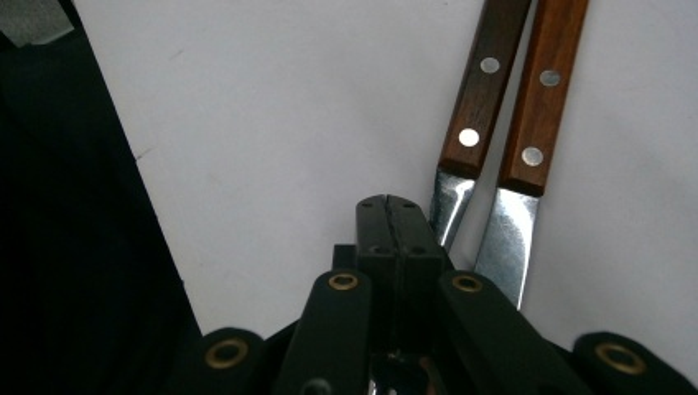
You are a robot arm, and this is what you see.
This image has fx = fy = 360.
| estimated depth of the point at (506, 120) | 117mm |
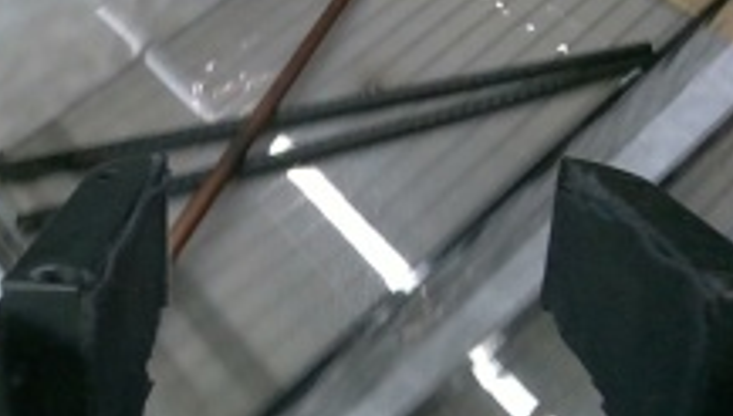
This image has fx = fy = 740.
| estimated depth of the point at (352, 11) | 286mm |
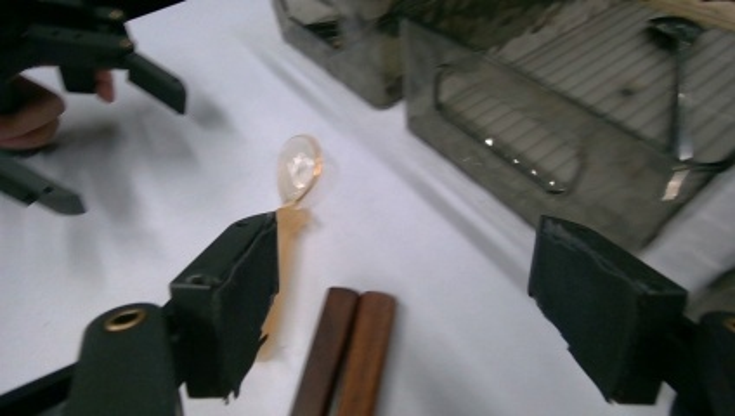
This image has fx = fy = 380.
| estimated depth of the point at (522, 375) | 151mm |
